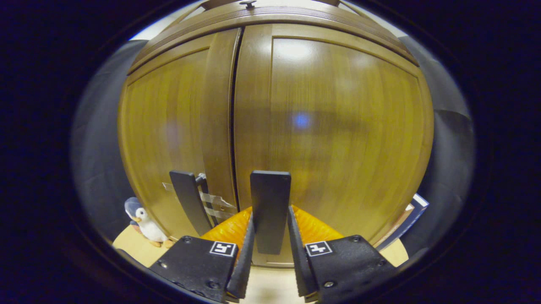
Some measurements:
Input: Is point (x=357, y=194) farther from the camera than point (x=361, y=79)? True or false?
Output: true
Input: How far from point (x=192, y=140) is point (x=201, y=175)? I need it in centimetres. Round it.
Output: 4
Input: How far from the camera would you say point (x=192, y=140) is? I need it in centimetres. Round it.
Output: 12
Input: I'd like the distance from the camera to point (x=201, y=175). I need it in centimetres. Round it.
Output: 13
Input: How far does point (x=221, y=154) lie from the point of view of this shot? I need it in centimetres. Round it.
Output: 12
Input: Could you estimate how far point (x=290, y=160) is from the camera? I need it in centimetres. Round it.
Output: 12
